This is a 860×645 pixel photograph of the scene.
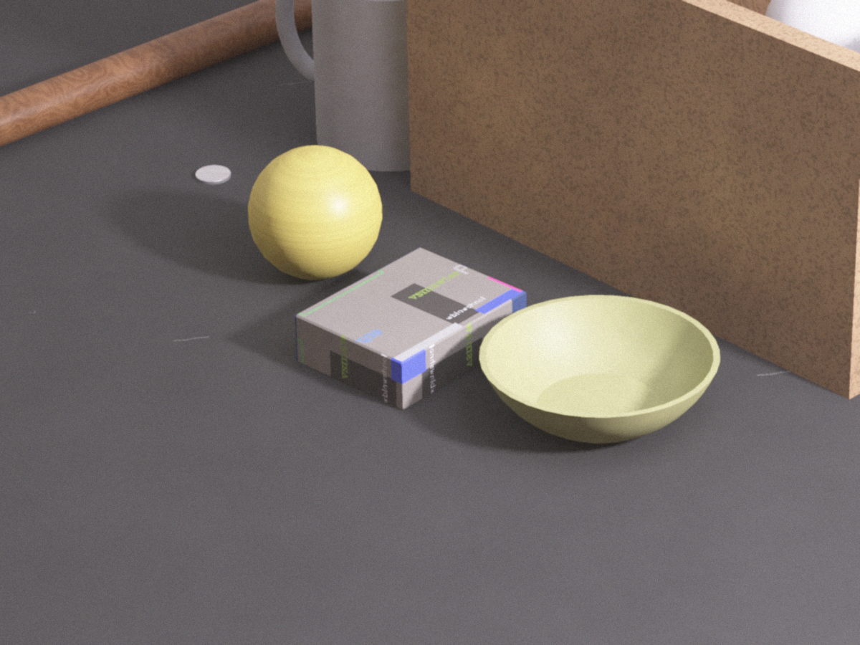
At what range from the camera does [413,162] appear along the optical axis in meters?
1.831

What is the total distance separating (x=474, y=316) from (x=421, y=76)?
7.05 inches

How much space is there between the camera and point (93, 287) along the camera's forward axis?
1758mm

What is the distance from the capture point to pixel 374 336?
1.658m

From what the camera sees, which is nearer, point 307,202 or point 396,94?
point 307,202

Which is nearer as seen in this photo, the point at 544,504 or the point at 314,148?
the point at 544,504

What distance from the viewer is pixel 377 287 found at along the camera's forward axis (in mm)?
1699

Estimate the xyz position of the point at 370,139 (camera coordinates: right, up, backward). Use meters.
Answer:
(-0.031, 0.096, -1.853)

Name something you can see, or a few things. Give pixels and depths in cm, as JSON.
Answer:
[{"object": "coin", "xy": [213, 175], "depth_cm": 185.6}, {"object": "ball", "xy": [314, 212], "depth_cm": 171.8}]

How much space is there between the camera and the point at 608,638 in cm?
148.7

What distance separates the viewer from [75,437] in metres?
1.635

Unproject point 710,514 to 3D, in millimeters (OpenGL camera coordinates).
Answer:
(125, -86, -1568)

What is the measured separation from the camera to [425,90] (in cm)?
180.2

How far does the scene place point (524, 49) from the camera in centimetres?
173.3

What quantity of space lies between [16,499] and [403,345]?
0.647 ft

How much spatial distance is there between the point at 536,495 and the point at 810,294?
17.0cm

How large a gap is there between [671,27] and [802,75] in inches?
3.20

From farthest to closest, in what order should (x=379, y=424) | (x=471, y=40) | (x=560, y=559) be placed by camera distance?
(x=471, y=40) > (x=379, y=424) > (x=560, y=559)
